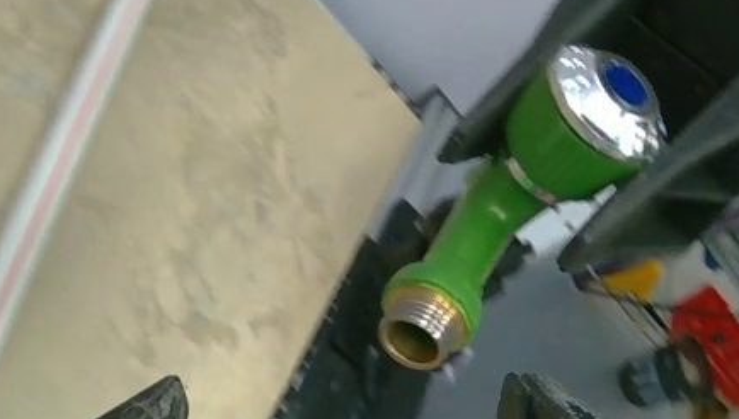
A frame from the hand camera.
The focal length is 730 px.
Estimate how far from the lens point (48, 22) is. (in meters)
Estimated at 0.549 meters.
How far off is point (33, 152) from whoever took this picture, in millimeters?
496 millimeters or so.
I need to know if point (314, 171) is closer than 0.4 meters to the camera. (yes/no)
no
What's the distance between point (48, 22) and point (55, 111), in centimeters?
It's about 7.3 centimeters.
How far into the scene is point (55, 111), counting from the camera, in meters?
Looks like 0.522 meters.
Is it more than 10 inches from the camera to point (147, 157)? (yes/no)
yes
